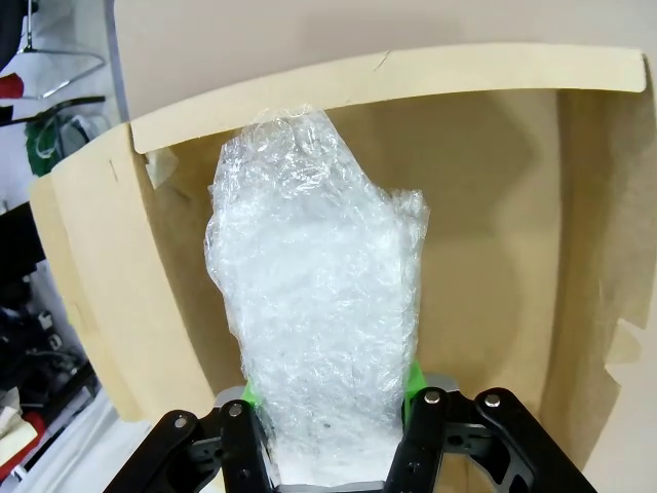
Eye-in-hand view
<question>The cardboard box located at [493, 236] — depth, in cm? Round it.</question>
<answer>19 centimetres.</answer>
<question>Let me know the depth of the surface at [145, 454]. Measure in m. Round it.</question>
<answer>0.08 metres.</answer>
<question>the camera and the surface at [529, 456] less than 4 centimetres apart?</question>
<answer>No.</answer>
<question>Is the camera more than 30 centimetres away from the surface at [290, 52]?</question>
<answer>No.</answer>
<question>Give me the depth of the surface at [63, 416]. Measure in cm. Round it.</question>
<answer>144 centimetres.</answer>
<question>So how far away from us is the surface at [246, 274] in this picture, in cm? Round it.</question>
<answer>10 centimetres.</answer>
